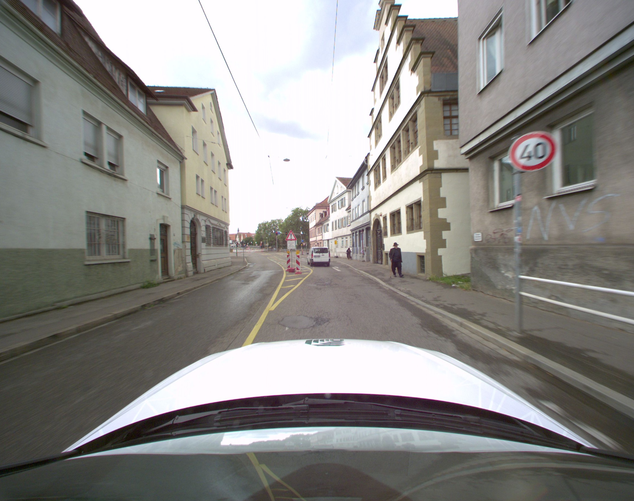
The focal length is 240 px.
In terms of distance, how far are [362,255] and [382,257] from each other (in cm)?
788

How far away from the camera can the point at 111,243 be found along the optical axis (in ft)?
29.1

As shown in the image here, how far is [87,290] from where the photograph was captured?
24.7 feet

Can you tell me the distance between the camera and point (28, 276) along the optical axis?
589cm

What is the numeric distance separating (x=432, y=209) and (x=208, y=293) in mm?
9766

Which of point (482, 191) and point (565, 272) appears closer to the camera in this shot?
point (565, 272)

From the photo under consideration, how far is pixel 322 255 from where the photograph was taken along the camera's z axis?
21.8 metres

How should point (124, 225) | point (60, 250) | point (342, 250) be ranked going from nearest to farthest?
1. point (60, 250)
2. point (124, 225)
3. point (342, 250)

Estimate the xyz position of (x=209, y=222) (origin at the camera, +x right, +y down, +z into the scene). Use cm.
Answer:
(-915, -210, 1935)

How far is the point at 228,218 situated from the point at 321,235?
28.1 m

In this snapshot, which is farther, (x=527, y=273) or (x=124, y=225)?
(x=124, y=225)

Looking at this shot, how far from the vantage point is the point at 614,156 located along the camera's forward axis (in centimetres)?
377

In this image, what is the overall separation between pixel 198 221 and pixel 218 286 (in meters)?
8.33

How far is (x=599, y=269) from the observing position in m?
3.94

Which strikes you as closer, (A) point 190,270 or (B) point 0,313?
(B) point 0,313

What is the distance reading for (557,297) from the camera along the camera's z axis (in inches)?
184

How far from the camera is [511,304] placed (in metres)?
5.57

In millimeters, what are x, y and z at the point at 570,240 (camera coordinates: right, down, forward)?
(4673, -153, 4448)

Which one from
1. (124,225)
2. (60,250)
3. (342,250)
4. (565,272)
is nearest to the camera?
(565,272)

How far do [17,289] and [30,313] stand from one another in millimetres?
636

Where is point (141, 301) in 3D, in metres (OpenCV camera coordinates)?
(-5.68, 1.64, 7.49)

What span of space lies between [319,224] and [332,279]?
39.9 meters

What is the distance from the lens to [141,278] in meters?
10.2
